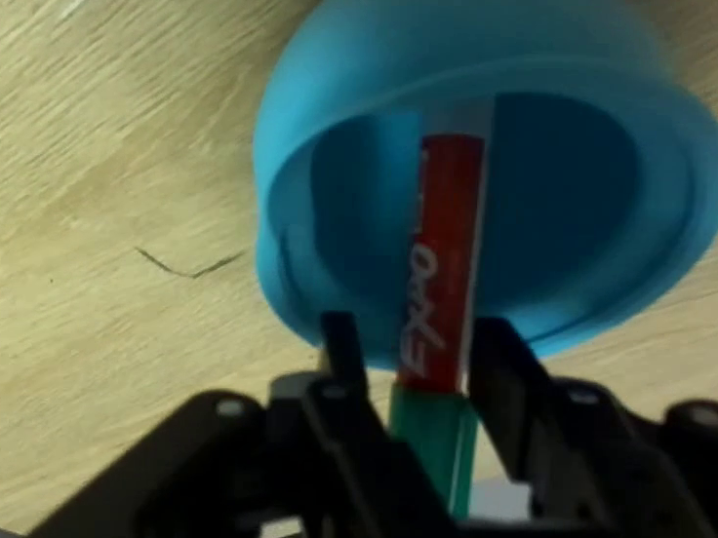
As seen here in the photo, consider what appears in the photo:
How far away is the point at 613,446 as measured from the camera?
0.108 m

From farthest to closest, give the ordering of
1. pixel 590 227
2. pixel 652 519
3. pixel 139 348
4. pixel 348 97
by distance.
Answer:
pixel 139 348 → pixel 590 227 → pixel 348 97 → pixel 652 519

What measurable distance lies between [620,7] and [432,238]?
59mm

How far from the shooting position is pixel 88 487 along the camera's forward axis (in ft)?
0.311

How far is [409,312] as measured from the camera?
0.553 feet

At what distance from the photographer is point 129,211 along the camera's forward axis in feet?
0.768

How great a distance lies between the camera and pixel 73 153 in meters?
0.213

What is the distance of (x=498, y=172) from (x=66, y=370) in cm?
21.2

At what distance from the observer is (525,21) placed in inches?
5.35

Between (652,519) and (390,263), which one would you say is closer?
(652,519)

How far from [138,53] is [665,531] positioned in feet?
0.546

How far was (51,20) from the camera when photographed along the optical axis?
0.594 feet

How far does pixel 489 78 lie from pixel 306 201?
4.4 centimetres

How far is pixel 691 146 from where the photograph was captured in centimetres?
14.5

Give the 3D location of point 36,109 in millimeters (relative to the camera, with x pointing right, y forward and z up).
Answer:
(-94, 200, 47)

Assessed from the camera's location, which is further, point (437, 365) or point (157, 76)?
point (157, 76)

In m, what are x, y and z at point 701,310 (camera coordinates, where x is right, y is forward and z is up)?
(0.135, 0.304, -0.017)
